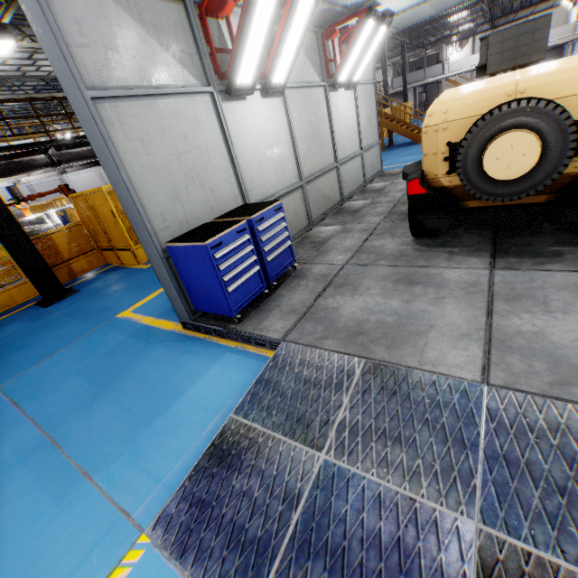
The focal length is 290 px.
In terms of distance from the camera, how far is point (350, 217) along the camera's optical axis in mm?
7000

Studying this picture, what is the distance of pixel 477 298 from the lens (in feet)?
10.7

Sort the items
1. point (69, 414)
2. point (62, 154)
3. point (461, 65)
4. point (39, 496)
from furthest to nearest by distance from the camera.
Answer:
point (461, 65)
point (62, 154)
point (69, 414)
point (39, 496)

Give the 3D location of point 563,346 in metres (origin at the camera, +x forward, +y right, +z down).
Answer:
(2.44, 2.32, 0.48)

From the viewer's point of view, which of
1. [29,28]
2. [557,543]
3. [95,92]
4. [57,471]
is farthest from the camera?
[29,28]

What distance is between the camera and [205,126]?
436 centimetres

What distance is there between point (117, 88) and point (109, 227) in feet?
19.5

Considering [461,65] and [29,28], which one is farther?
[461,65]

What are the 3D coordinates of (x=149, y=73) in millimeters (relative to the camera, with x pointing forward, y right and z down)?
(3611, -1744, -2692)

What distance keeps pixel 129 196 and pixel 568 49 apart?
5388cm

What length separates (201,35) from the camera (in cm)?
412

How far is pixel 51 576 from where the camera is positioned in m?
2.04

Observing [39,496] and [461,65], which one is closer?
[39,496]

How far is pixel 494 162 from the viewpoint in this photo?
10.2ft

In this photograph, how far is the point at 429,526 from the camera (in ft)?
5.63

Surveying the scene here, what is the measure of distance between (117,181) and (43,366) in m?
3.37

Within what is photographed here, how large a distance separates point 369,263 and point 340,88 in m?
5.64

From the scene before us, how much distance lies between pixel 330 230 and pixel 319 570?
568cm

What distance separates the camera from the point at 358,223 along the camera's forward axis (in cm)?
646

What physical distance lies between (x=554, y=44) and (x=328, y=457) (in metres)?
47.2

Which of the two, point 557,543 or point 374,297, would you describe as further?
point 374,297

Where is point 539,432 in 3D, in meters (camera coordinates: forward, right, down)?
(1.95, 1.69, 0.96)

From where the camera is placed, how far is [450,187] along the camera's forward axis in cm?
389
